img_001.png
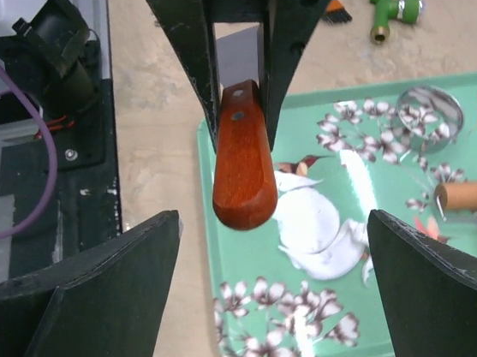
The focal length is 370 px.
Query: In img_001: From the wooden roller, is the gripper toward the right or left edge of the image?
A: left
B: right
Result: A
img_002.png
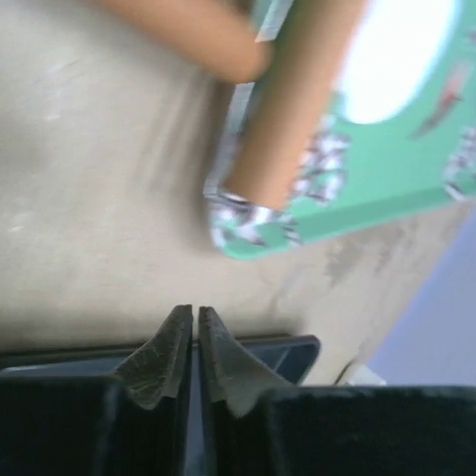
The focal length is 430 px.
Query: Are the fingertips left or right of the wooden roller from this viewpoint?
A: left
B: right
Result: A
